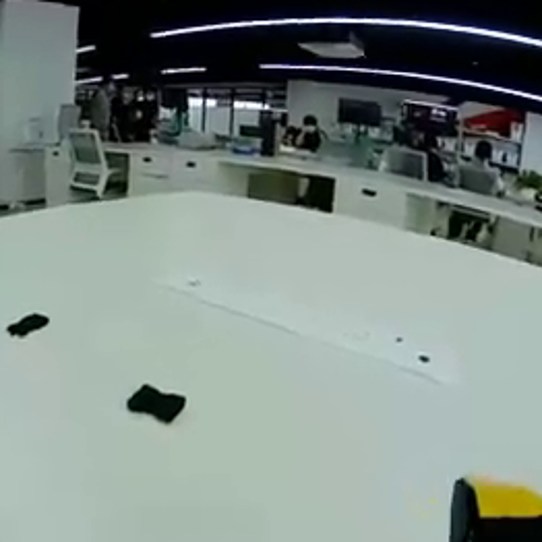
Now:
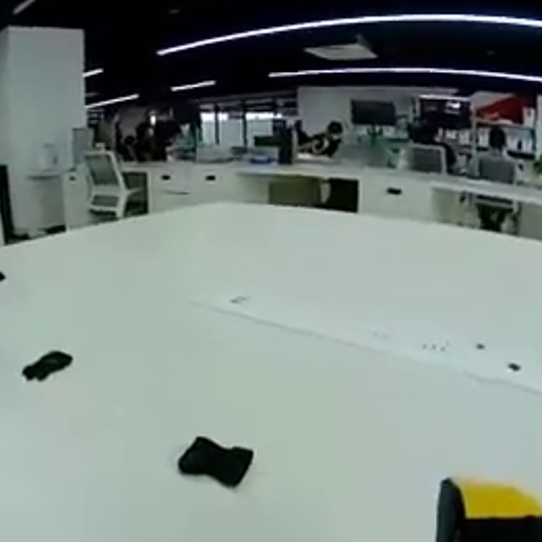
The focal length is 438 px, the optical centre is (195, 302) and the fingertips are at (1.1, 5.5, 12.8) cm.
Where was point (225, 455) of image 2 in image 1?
[164, 399]
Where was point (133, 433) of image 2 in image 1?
[96, 392]
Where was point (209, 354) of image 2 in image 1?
[166, 327]
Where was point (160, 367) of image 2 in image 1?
[122, 333]
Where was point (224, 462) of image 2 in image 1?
[162, 404]
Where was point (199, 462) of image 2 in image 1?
[142, 403]
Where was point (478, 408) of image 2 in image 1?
[393, 396]
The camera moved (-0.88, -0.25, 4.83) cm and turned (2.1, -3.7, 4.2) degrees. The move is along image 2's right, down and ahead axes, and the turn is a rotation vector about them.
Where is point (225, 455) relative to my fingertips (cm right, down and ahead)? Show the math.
In image 1: (164, 399)
Lens distortion: too large to triangulate
Depth by eye ≈ 18.2 cm
Right of the camera ≈ 1.3 cm
Down from the camera ≈ 6.6 cm
Offset = (right, down, depth) − fingertips = (1.3, 6.6, 18.2) − (1.1, 5.5, 12.8) = (0.2, 1.1, 5.4) cm
Would the fingertips close on that exact spot? no
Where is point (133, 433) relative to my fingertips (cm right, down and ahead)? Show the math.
In image 1: (96, 392)
Lens distortion: too large to triangulate
Depth by eye ≈ 20.6 cm
Right of the camera ≈ -3.1 cm
Down from the camera ≈ 6.4 cm
Offset = (right, down, depth) − fingertips = (-3.1, 6.4, 20.6) − (1.1, 5.5, 12.8) = (-4.2, 0.9, 7.8) cm
Would the fingertips close on that exact spot? no
